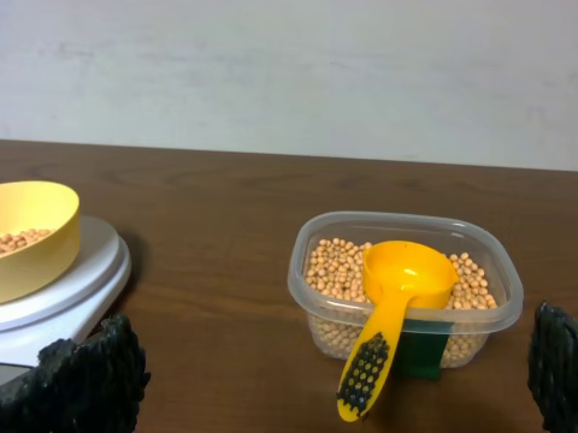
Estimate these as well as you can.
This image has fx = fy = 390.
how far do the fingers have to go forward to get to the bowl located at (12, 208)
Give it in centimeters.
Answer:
23.1 cm
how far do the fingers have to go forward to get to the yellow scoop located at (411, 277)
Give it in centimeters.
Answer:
16.8 cm
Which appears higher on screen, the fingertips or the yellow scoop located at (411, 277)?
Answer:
the yellow scoop located at (411, 277)
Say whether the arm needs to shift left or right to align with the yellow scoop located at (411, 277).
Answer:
right
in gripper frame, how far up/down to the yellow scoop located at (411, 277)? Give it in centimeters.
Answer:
8.8 cm down
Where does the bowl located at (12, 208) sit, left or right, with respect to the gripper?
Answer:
left
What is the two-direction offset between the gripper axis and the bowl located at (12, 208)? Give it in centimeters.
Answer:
27.1 cm left, 6.2 cm down
